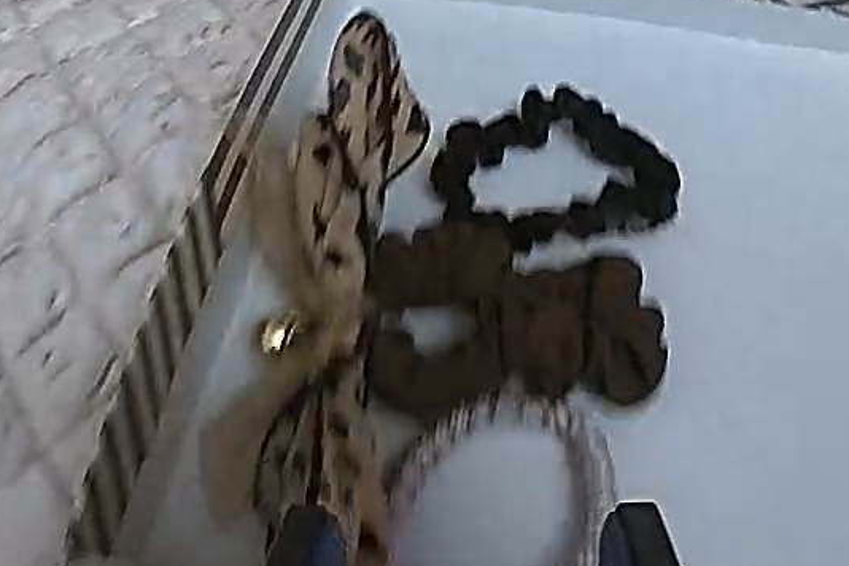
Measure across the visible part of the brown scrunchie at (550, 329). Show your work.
True size ≈ 6.8 cm
Edges: (379, 325), (657, 306)
Size in the image = sqrt((657 - 379)^2 + (325 - 306)^2) = 279 px
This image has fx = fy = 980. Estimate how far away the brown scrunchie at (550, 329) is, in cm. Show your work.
Distance from the camera = focal length * true size / size in the image = 980 * 6.8 / 279 = 23.9 cm
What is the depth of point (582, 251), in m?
0.264
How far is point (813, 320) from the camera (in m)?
0.253
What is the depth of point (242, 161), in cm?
25.7
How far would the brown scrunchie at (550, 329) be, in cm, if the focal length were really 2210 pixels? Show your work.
Distance from the camera = focal length * true size / size in the image = 2210 * 6.8 / 279 = 53.9 cm
